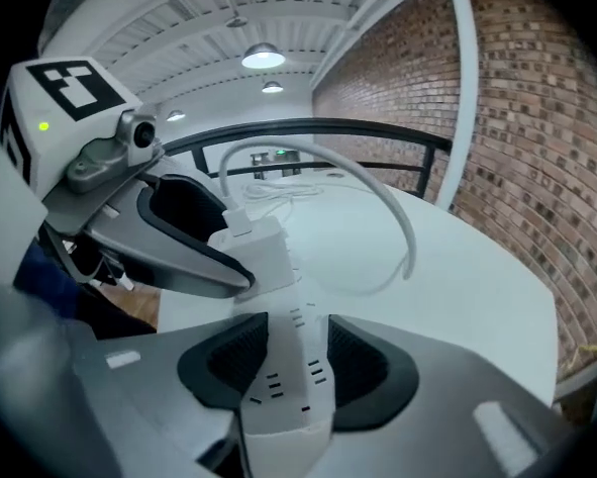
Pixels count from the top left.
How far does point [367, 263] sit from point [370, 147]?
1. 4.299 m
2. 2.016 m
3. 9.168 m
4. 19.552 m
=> 2
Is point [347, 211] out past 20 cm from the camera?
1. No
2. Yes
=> 2
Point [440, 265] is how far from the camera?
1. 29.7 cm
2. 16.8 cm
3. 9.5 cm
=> 2
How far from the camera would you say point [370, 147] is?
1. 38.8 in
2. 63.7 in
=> 2
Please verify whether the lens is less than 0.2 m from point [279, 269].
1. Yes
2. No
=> 1
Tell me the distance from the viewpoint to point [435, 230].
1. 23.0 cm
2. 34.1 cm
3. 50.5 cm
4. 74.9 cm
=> 1
